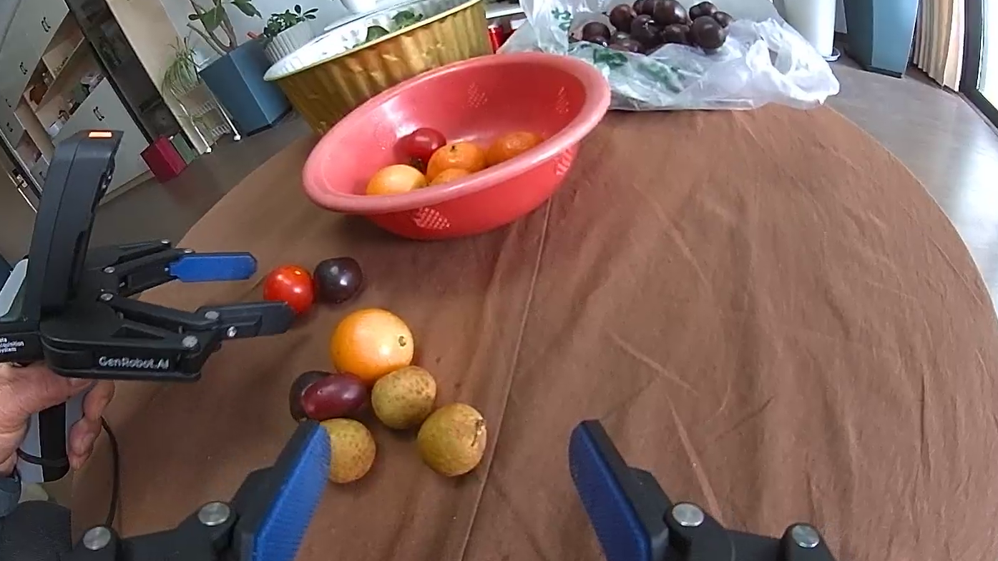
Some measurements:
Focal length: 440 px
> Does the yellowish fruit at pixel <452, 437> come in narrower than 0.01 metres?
Nope
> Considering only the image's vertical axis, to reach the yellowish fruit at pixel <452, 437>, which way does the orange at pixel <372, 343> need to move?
down
